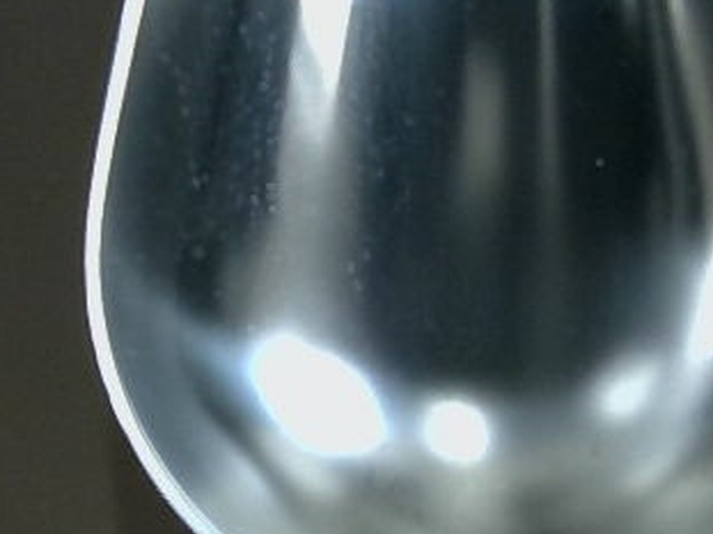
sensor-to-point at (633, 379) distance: 15.4 cm.
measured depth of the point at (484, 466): 15.0 cm.
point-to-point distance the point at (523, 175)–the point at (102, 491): 8.3 cm.
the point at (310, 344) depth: 15.1 cm.
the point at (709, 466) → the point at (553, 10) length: 7.1 cm.
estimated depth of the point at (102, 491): 16.9 cm.
